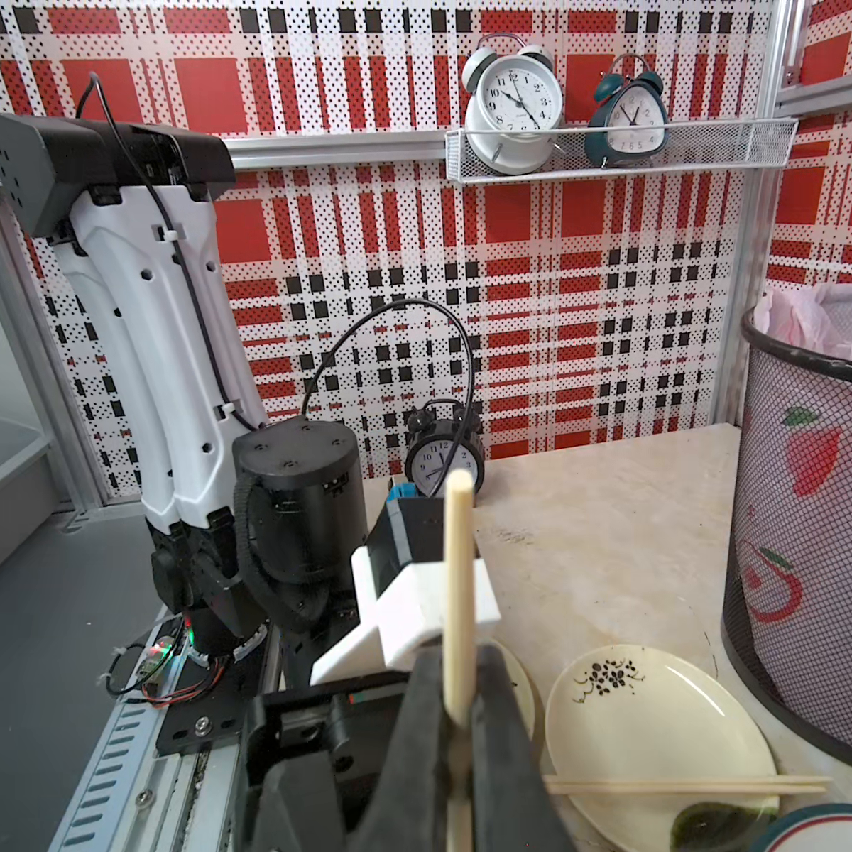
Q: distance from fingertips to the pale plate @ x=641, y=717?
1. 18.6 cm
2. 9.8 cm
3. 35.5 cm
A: 3
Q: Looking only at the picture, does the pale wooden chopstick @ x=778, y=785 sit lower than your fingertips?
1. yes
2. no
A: 1
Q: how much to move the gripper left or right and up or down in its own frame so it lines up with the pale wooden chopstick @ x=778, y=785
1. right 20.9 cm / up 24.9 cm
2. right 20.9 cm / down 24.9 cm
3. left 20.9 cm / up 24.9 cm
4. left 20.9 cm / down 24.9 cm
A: 2
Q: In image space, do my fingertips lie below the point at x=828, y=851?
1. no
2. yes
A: 1
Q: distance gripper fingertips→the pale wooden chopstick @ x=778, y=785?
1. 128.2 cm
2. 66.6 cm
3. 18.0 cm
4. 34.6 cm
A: 4
